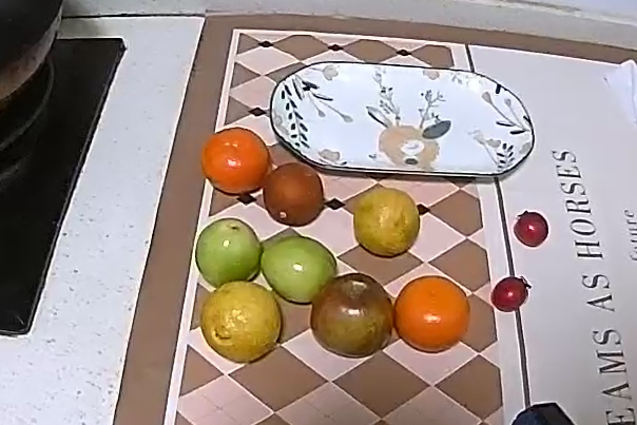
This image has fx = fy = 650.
(1) When grasped by the same hand, would the orange at 431,309 stick out further from the fingers than the oval floral plate at 367,118?
Solution: no
(2) If both were equally far from the lens, would the orange at 431,309 block more of the view behind it than the oval floral plate at 367,118?
Solution: no
(3) Which side of the image centre has room free of the orange at 431,309, left or right?
Solution: left
(4) Would you need to add to the orange at 431,309's x-coordinate to reach the centre's x?
Solution: no
